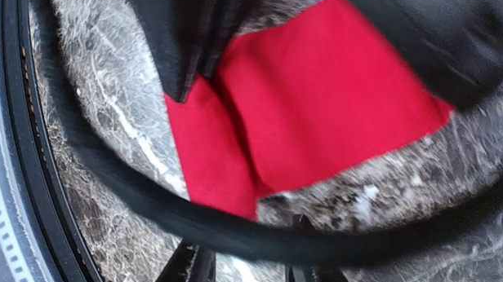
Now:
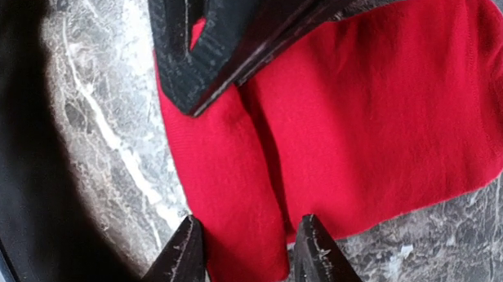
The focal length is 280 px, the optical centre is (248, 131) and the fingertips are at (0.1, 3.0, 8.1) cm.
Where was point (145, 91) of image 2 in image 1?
[152, 94]
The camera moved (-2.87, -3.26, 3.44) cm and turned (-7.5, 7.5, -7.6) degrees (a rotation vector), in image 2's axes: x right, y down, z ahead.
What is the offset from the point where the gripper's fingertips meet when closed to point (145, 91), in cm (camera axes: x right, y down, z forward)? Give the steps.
Same point in image 1: (152, 94)
Lens distortion: small
With the camera's turn undone = (152, 94) rotated by (7.5, -7.5, 7.6) degrees = (114, 36)
Parallax in y = 36 − 91 = -55 px
Pixels from centre = 36 − 131 = -95 px
Depth = (focal length × move down − pixels from centre × move ahead) ÷ parallax = (280 × (-3.26) − (-95) × 3.44) ÷ (-55) = (-912.8 − (-326.8)) ÷ (-55) = -586 ÷ (-55) = 10.7 cm
Right of the camera ≈ -4.1 cm
Down from the camera ≈ -1.6 cm
Offset = (right, down, depth) − fingertips = (-4.1, -1.6, 10.7) − (0.1, 3.0, 8.1) = (-4.2, -4.6, 2.6) cm
Between the fingers? no
